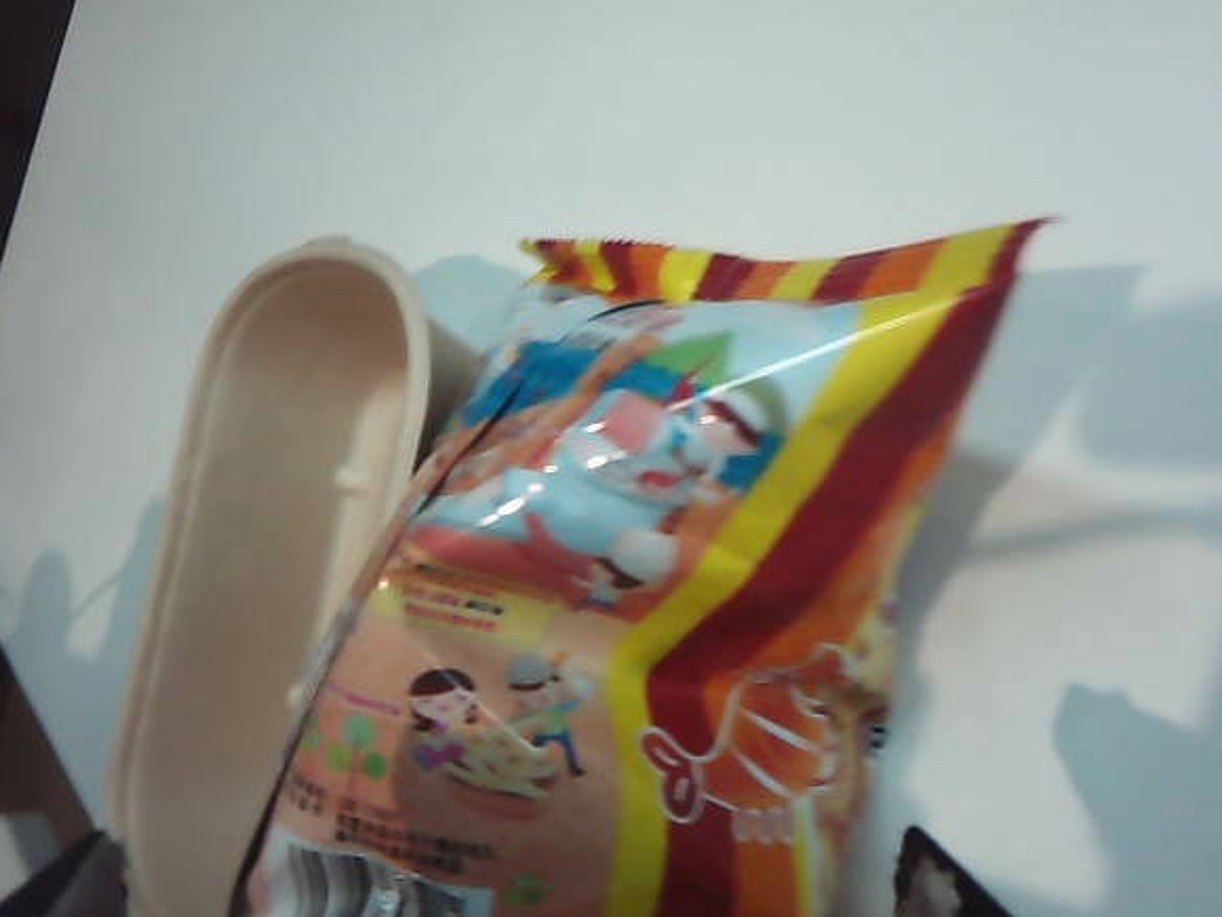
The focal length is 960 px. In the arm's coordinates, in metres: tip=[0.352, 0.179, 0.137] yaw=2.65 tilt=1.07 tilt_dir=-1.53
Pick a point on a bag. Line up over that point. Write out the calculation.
Bag: at (694, 650)
Spot straight below the gripper: (828, 837)
Offset right in the image: about -0.005 m
Offset up in the image: about 0.024 m
Image right, in the arm's axes = (cos(yaw), sin(yaw)) = (cos(2.65), sin(2.65)) = (-0.882, 0.472)
Image up, in the arm's axes = (-sin(yaw), cos(yaw)) = (-0.472, -0.882)
Move = offset right * image right + offset up * image up = -0.005 * (-0.882, 0.472) + 0.024 * (-0.472, -0.882) = (-0.007, -0.024) m
New position = tip + move = (0.352, 0.179) + (-0.007, -0.024) = (0.345, 0.155) m
Length of the move = sqrt((-0.007)^2 + (-0.024)^2) = 0.025 m
Lined up before moving (within 0.02 m)? 0.025 >= 0.02, so no
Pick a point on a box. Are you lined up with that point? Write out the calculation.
Box: at (262, 610)
Spot straight below the gripper: (828, 837)
Offset right in the image: about -0.193 m
Offset up in the image: about 0.053 m
Image right, in the arm's axes = (cos(yaw), sin(yaw)) = (cos(2.65), sin(2.65)) = (-0.882, 0.472)
Image up, in the arm's axes = (-sin(yaw), cos(yaw)) = (-0.472, -0.882)
Move = offset right * image right + offset up * image up = -0.193 * (-0.882, 0.472) + 0.053 * (-0.472, -0.882) = (0.145, -0.138) m
New position = tip + move = (0.352, 0.179) + (0.145, -0.138) = (0.497, 0.041) m
Length of the move = sqrt(0.145^2 + (-0.138)^2) = 0.200 m
Lined up (within 0.02 m)? 0.200 >= 0.02, so no
